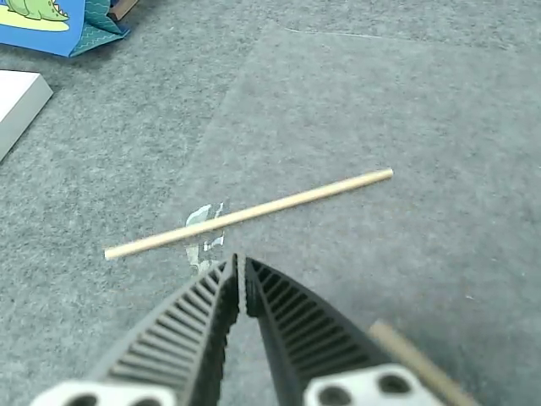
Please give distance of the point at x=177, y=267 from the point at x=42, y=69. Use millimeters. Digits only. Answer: 259
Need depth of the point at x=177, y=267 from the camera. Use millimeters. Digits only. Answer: 231
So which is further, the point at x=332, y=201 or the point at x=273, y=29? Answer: point at x=273, y=29
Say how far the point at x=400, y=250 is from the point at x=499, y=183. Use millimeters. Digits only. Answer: 81
